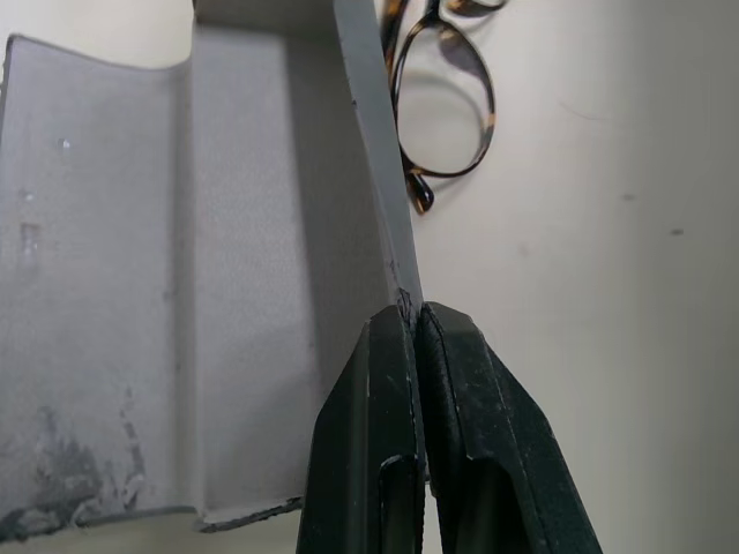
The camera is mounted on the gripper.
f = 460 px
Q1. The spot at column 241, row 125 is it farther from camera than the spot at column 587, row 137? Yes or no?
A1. no

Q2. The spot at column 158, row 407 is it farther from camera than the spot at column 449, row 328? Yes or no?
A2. yes

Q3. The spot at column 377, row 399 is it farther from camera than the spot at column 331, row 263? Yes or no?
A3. no

